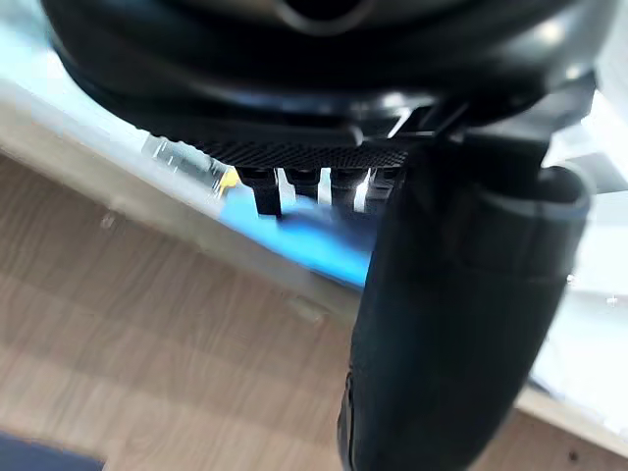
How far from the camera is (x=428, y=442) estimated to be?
6.8cm

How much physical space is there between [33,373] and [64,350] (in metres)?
0.05

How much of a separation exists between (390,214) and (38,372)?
580 mm

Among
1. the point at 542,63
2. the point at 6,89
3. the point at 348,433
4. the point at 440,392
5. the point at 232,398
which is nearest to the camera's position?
the point at 542,63

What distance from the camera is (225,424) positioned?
0.51 meters

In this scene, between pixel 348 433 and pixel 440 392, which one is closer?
pixel 440 392

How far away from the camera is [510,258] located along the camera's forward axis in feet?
0.17

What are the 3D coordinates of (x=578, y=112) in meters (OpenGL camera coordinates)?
(0.041, 0.022, -0.048)

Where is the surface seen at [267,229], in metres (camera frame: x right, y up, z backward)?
(-0.032, 0.011, -0.155)

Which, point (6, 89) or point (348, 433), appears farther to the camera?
point (6, 89)

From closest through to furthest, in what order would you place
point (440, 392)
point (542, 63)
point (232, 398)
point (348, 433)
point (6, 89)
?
point (542, 63)
point (440, 392)
point (348, 433)
point (6, 89)
point (232, 398)

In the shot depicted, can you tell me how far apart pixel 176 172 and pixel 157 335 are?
434 millimetres

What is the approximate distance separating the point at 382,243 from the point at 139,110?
2.18 inches

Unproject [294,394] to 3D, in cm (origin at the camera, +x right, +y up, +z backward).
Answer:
(-6.3, -27.8, -56.8)

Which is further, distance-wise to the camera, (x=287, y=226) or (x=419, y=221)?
(x=287, y=226)

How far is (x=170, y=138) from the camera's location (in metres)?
0.06

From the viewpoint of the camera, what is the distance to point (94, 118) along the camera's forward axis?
0.443 feet

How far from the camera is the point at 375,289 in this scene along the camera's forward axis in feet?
0.24

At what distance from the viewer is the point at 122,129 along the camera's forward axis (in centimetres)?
13.9

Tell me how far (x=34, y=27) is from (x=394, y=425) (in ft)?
0.69

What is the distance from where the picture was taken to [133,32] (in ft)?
0.14

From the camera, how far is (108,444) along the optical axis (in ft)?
1.46
